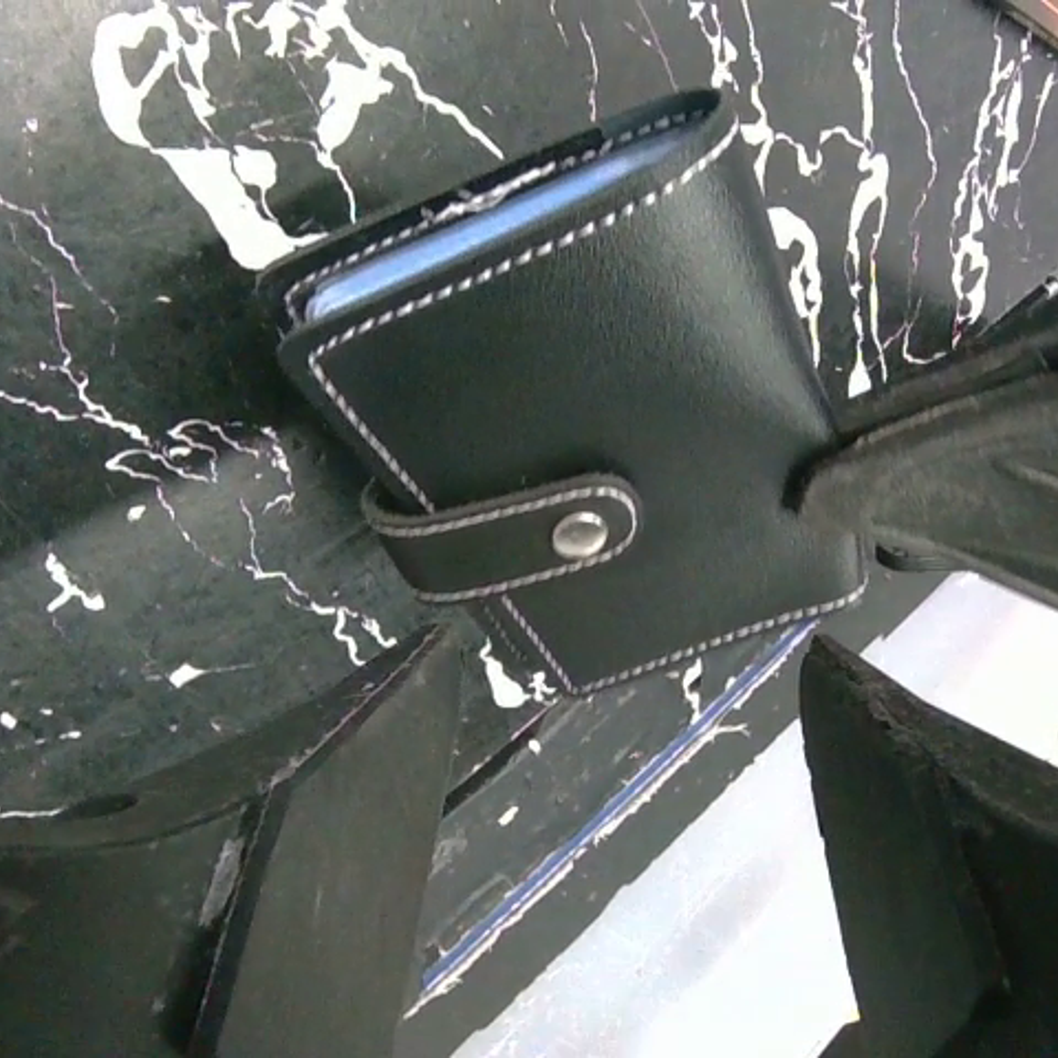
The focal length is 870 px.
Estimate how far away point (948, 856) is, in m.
0.076
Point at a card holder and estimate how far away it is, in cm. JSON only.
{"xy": [556, 351], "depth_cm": 13.3}
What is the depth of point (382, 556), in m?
0.223
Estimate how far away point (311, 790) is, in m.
0.083
